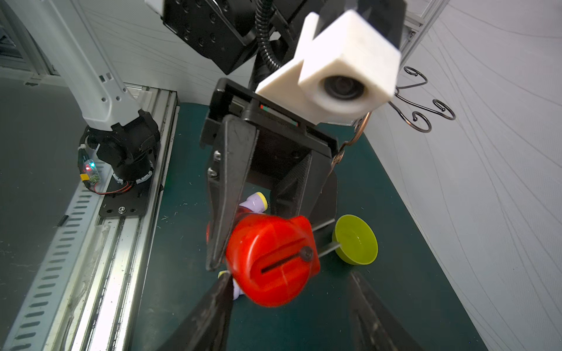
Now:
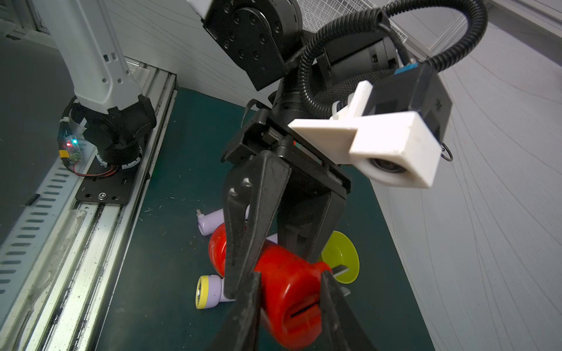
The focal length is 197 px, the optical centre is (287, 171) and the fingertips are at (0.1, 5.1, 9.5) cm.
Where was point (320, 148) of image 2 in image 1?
[291, 108]
